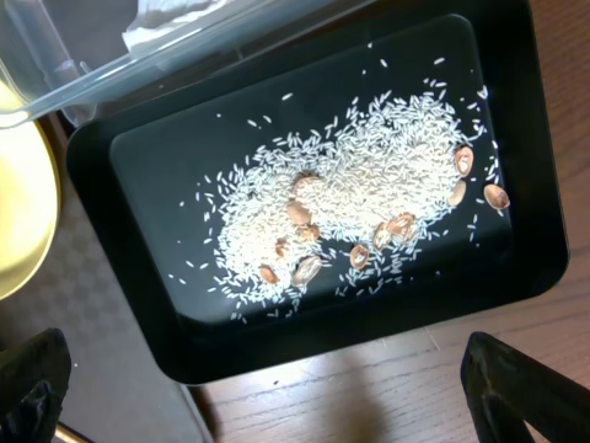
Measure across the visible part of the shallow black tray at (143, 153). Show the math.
Real span ≈ 27.9 cm
Opposite edges: (102, 244), (547, 126)
Span in pixels = sqrt((547 - 102)^2 + (244 - 126)^2) = 460 px
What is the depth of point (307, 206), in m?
0.276
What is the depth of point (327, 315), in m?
0.296
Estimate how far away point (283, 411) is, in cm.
32.8
